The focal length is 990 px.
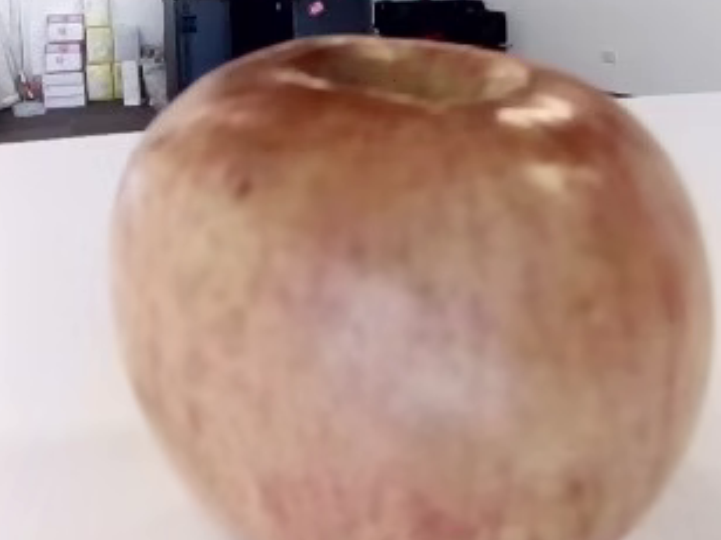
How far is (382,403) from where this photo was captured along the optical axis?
95 millimetres

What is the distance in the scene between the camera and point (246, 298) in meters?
0.10

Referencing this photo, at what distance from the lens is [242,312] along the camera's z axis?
0.10 meters

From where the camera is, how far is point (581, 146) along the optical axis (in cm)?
10.4

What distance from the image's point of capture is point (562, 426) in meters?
0.10

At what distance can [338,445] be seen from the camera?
0.319 ft

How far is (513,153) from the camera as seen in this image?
0.10 metres

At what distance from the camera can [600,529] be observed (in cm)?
10.4

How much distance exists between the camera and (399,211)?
0.313 ft

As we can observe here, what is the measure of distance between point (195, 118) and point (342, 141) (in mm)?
22

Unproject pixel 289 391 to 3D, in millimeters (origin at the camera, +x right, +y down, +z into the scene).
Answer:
(-7, 12, 97)

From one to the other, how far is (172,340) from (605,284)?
4.6cm

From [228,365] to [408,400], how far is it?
0.02 meters

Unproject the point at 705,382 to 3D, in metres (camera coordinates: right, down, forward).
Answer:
(0.041, 0.014, 0.112)

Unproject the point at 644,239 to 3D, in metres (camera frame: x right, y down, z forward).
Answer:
(0.030, -0.003, 0.102)

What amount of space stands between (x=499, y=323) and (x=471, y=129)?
2.1 centimetres
